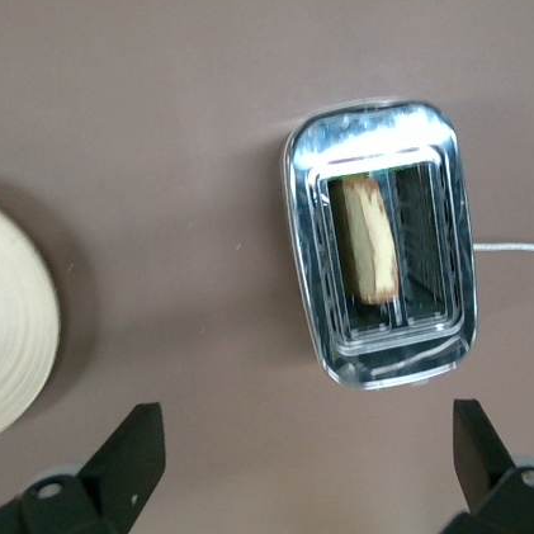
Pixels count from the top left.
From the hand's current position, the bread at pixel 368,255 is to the right.
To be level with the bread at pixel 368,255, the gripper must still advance 26.0 cm.
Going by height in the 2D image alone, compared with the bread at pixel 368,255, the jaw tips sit lower.
